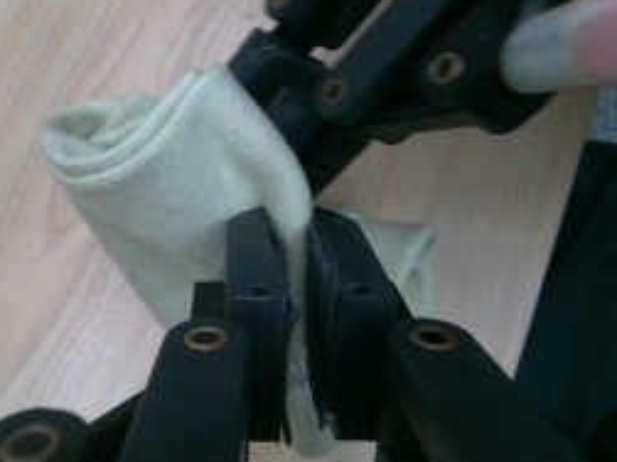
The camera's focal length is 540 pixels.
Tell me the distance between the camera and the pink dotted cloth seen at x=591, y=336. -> I can't see the pink dotted cloth here.
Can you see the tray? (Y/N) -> N
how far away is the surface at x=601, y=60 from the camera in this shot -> Approximately 77 millimetres
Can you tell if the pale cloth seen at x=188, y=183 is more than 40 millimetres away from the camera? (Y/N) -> Y
